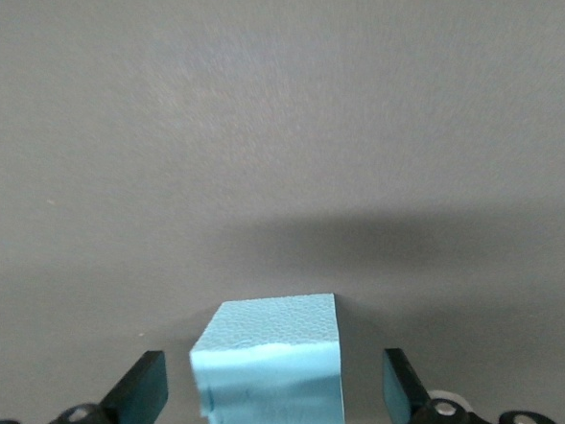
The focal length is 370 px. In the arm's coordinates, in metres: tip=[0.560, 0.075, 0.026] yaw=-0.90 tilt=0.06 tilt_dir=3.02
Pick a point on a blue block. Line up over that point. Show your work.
Blue block: pixel (271, 384)
Spot straight below the gripper: (276, 373)
Error right in the picture ~ 0.001 m
Error up in the picture ~ 0.013 m (measured in the arm's xy plane; from this camera angle, the point appears below the landing spot)
Picture right, in the arm's axes = (cos(yaw), sin(yaw)) = (cos(-0.90), sin(-0.90)) = (0.622, -0.783)
Picture up, in the arm's axes = (-sin(yaw), cos(yaw)) = (0.783, 0.622)
Move = error right * picture right + error up * picture up = 0.001 * (0.622, -0.783) + 0.013 * (0.783, 0.622) = (0.011, 0.007) m
New position = tip + move = (0.560, 0.075) + (0.011, 0.007) = (0.571, 0.082) m
Length of the move = sqrt(0.011**2 + 0.007**2) = 0.013 m
Lined up already (within 0.02 m)? 0.013 < 0.02, so yes
